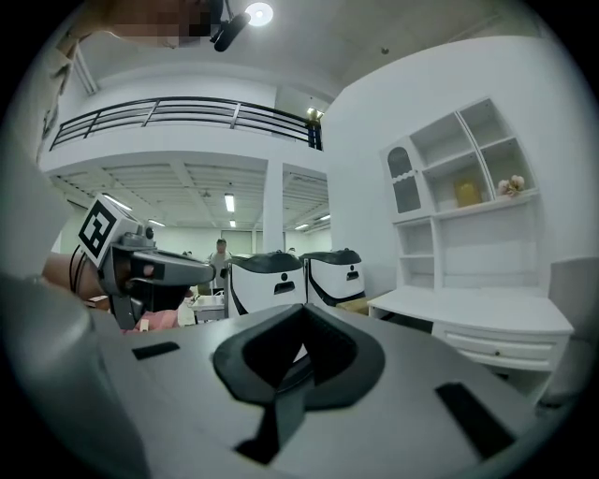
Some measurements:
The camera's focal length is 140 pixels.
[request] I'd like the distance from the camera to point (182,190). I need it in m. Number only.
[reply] 2.45
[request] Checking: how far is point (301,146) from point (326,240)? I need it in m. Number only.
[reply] 3.25
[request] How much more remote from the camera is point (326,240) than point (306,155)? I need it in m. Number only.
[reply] 2.69
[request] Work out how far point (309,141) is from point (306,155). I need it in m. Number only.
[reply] 0.59
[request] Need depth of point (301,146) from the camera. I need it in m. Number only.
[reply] 2.03
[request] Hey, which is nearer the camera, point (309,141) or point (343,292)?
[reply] point (343,292)
